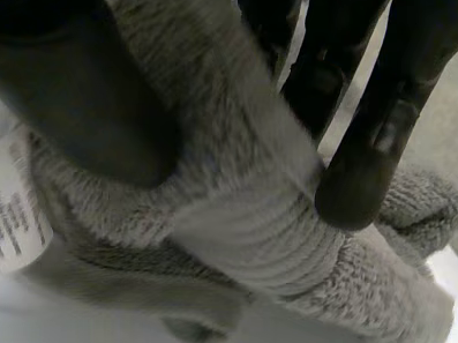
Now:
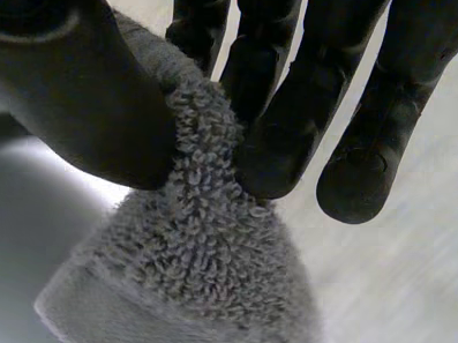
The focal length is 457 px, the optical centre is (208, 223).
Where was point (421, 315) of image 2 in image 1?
out of view
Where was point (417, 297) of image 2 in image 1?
out of view
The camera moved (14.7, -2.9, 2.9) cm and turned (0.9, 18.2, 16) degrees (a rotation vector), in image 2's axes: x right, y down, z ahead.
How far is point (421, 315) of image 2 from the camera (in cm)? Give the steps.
Match in image 1: out of view, so can't triangulate
Depth by eye ~ 57.1 cm
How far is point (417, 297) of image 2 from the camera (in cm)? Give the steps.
Match in image 1: out of view, so can't triangulate
Depth by eye ~ 57.4 cm
